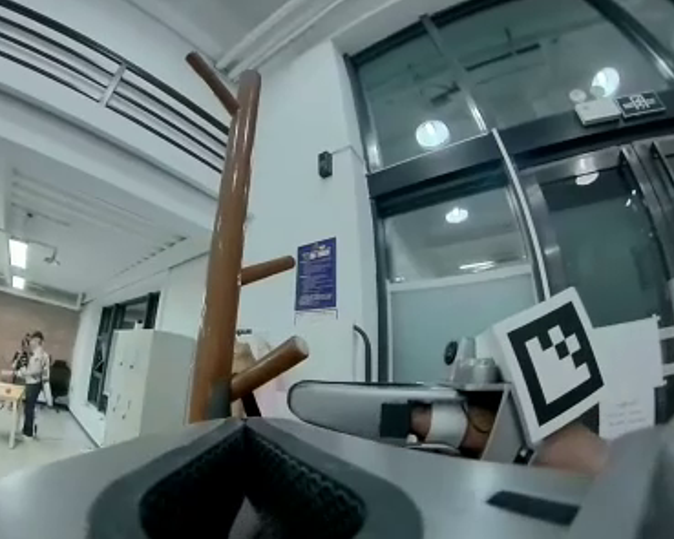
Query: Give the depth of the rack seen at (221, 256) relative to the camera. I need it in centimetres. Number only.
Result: 24.0
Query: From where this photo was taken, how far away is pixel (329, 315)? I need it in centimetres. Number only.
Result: 166.8
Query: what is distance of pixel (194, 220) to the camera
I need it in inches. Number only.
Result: 74.5
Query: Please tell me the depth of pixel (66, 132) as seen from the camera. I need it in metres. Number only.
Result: 1.059
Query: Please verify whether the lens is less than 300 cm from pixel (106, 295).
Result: No
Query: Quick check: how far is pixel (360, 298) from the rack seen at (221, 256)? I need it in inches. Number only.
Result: 55.6
